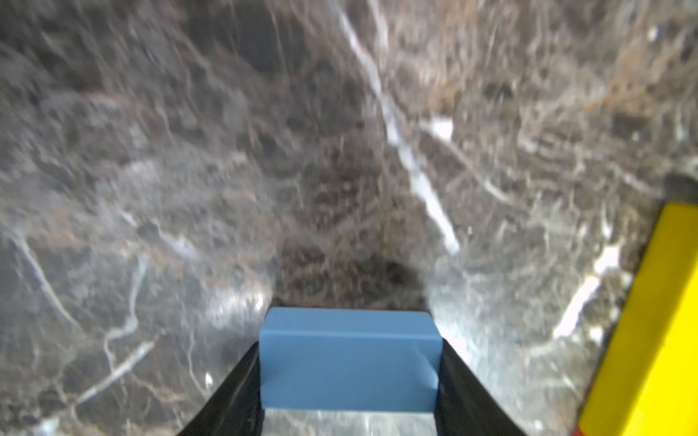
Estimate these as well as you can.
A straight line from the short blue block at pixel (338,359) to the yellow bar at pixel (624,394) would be 106 millimetres long.
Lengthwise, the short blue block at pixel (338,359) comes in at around 59 millimetres.
